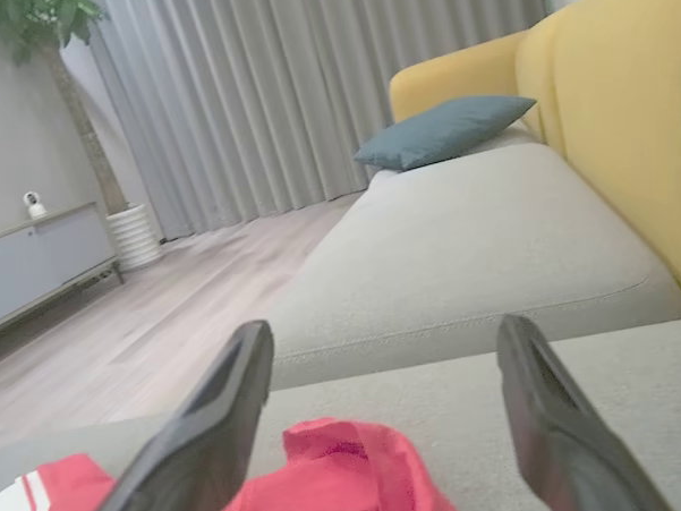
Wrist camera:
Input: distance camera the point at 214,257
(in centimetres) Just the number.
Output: 318.9
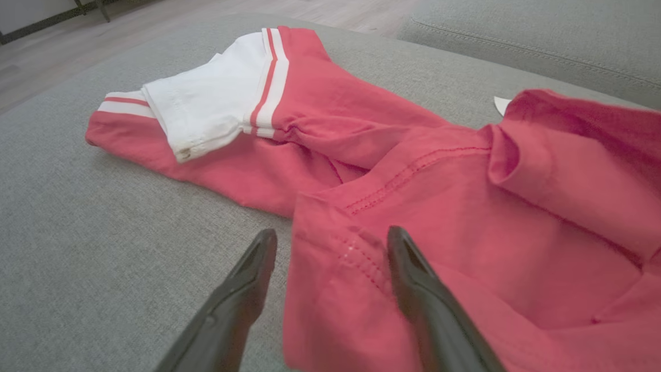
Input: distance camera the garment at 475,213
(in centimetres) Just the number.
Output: 10.8
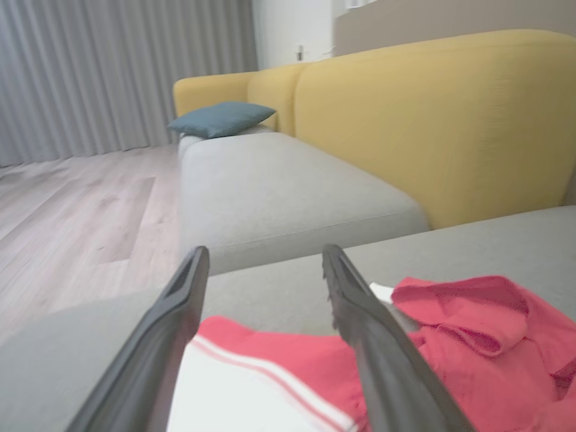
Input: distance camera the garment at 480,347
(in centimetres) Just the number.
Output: 22.7
